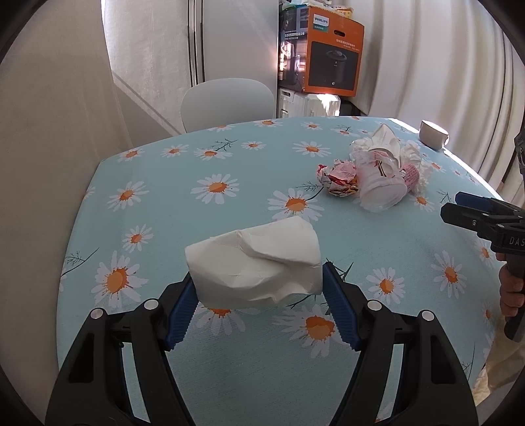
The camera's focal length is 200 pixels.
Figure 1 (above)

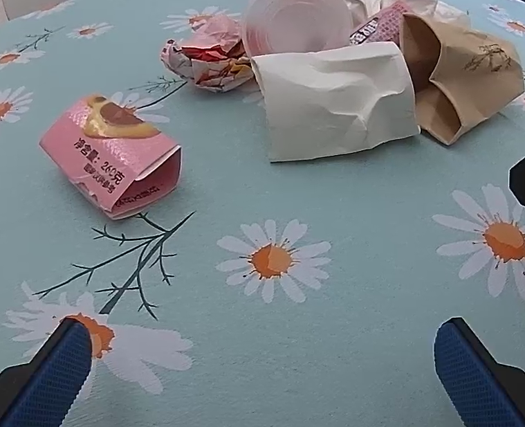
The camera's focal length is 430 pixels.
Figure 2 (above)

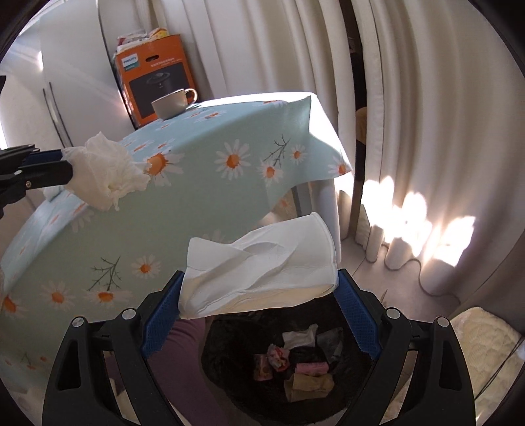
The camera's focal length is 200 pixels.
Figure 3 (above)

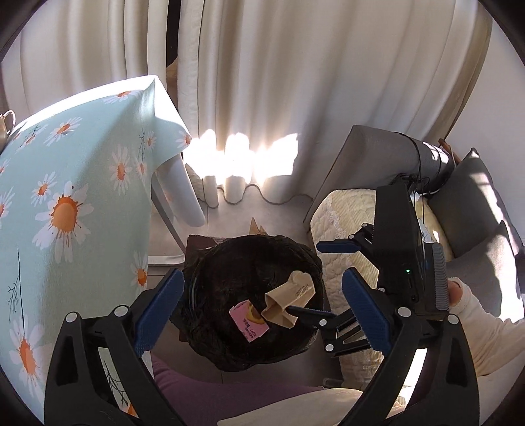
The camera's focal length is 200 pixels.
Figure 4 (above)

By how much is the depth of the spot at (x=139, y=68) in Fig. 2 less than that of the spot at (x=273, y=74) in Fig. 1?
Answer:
0.765 metres
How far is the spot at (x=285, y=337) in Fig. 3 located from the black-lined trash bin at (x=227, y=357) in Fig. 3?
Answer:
approximately 0.164 metres
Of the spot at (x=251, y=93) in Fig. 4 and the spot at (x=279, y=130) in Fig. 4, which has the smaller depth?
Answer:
the spot at (x=251, y=93) in Fig. 4
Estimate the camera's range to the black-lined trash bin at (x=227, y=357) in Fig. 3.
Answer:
approximately 0.249 metres
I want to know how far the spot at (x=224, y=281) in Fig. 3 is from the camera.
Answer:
approximately 0.103 metres
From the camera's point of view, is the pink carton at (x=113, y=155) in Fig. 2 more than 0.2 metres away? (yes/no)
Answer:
no
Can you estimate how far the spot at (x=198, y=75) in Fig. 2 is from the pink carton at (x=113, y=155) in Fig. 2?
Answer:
approximately 0.081 metres
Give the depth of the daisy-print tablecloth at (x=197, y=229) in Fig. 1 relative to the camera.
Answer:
approximately 0.195 metres
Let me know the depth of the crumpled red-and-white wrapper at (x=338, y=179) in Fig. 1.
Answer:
approximately 0.209 metres
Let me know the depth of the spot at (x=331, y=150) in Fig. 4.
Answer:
approximately 0.849 metres
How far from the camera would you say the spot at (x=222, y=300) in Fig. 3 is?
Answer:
approximately 0.097 metres
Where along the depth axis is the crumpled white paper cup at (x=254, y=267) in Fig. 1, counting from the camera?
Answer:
approximately 0.097 metres
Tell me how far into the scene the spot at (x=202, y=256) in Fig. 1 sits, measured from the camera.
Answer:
approximately 0.094 metres
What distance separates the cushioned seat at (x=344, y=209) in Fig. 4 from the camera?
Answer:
approximately 0.610 metres
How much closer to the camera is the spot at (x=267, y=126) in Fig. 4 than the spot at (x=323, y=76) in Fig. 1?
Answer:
0.120 metres
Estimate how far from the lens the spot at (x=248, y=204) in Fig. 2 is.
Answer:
approximately 0.179 metres
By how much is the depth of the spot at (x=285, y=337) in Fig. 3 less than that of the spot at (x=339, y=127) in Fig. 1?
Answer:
0.070 metres
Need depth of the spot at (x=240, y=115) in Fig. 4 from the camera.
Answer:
approximately 0.653 metres
